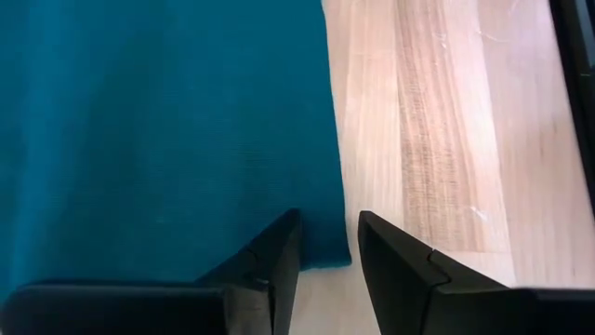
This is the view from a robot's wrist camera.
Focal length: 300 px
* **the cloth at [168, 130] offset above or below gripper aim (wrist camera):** Up 1.2 inches
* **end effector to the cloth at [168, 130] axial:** 0.7 inches
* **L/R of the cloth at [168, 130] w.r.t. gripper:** Left
